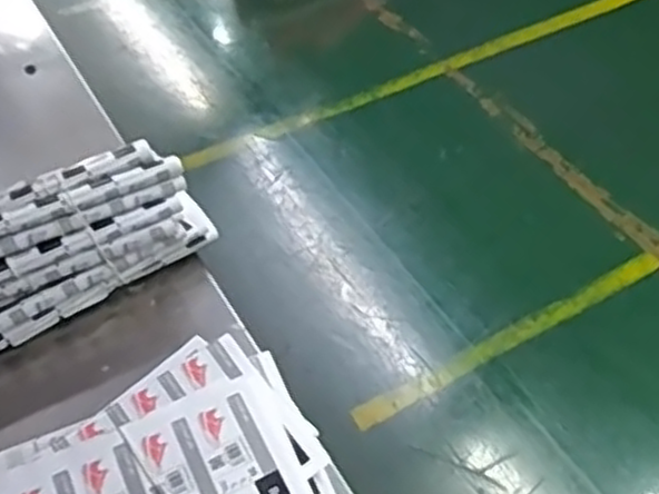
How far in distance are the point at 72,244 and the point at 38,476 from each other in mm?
181

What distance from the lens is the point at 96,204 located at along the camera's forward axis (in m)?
0.646

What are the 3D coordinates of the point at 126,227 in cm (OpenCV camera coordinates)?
(-16.2, -1.5, 65.0)

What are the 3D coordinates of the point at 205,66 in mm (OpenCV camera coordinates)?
(-146, -214, 963)

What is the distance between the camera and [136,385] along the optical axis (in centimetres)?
61.2

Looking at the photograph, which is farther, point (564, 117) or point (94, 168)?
point (564, 117)

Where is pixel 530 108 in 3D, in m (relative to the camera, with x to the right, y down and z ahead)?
(0.224, -0.154, 0.878)

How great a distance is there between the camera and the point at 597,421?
616 millimetres

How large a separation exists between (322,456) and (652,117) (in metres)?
0.559

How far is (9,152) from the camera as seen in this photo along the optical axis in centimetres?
84.7

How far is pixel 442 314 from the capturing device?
697mm

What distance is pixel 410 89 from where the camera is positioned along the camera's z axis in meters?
0.910

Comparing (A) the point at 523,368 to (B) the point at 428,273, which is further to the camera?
(B) the point at 428,273

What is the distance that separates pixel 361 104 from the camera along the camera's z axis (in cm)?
89.4

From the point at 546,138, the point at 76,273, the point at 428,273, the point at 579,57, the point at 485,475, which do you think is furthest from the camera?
the point at 579,57

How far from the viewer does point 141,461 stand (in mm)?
561

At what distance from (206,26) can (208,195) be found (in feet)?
1.048

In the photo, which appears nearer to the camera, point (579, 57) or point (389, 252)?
point (389, 252)

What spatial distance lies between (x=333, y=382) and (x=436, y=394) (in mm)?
85

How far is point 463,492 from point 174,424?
0.714 feet

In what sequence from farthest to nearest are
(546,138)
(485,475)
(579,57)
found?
(579,57) → (546,138) → (485,475)

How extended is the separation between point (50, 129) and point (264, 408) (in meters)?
0.439

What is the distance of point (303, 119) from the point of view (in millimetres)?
878
